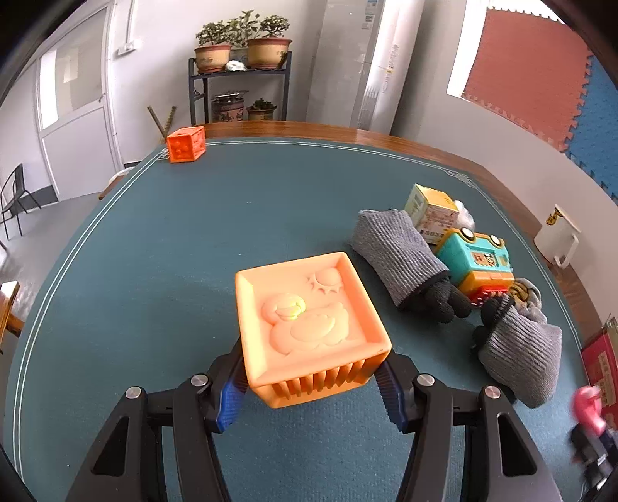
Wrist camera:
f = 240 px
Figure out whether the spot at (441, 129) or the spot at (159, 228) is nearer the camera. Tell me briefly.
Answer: Should be the spot at (159, 228).
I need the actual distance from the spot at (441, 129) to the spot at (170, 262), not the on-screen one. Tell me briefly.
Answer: ~122.6 cm
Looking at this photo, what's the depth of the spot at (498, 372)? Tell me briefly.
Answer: Depth: 13.2 cm.
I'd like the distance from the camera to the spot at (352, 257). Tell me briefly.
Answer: Approximately 22.6 cm.
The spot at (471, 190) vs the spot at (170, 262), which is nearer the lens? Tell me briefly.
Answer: Should be the spot at (170, 262).
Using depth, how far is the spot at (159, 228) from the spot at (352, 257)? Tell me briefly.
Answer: Somewhere around 21.6 cm.
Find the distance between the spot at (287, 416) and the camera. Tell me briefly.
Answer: Looks like 12.8 cm.
